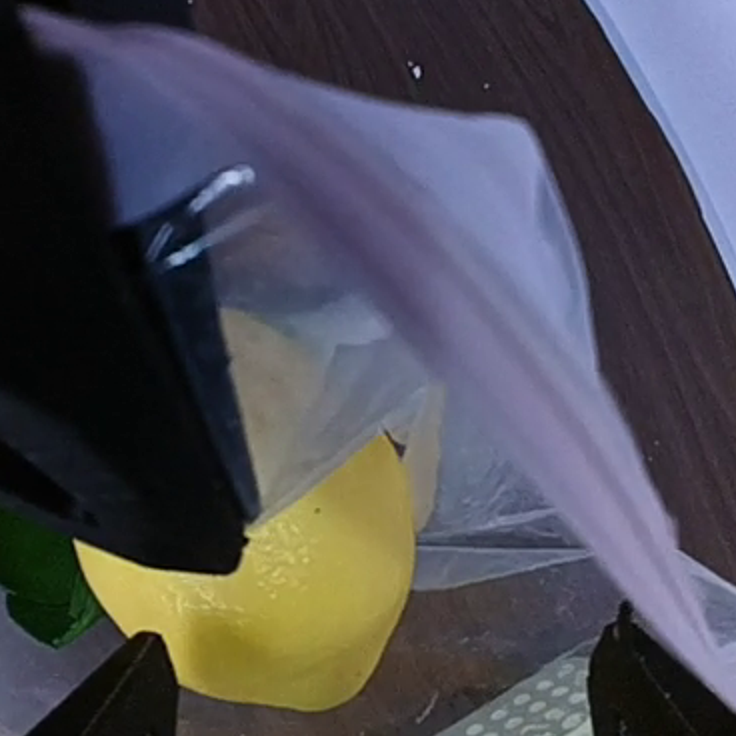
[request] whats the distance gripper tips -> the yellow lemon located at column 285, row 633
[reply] Something like 3.3 centimeters.
